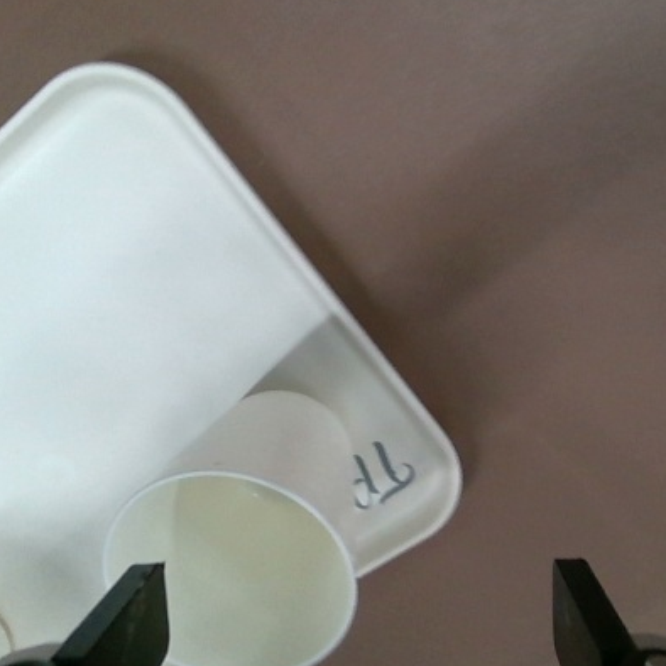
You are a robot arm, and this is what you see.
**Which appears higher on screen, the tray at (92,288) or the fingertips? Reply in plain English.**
In the photo, the tray at (92,288) appears higher than the fingertips.

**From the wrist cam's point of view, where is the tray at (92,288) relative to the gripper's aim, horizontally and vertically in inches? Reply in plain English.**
In its own frame, the gripper should go toward the tray at (92,288) by 4.3 inches to the left and 2.6 inches up.

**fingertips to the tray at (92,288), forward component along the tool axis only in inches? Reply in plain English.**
To be level with the tray at (92,288), the gripper must still advance 3.8 inches.

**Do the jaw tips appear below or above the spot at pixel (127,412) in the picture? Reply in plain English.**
The jaw tips appear below the spot at pixel (127,412) in the picture.

